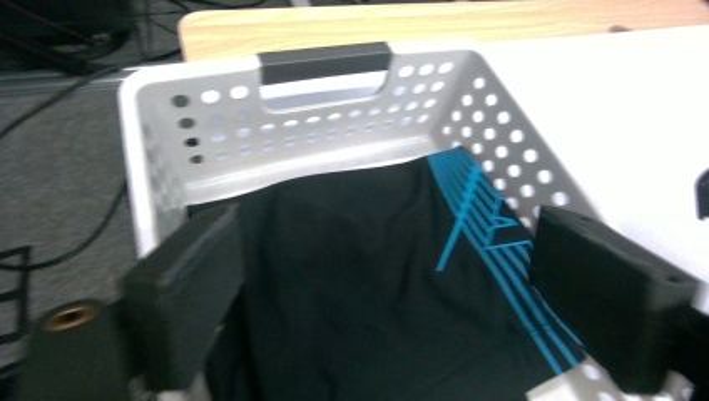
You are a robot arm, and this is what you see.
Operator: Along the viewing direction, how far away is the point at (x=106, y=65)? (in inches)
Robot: Somewhere near 42.5 in.
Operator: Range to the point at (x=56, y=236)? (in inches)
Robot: About 33.4 in from the camera.
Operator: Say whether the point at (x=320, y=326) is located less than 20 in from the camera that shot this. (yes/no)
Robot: Yes.
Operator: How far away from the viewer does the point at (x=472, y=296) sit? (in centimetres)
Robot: Maybe 20.5 cm.
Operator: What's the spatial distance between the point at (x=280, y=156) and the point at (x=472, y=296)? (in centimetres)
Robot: My estimate is 15.1 cm.
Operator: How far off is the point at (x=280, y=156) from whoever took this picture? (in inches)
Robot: Roughly 9.8 in.
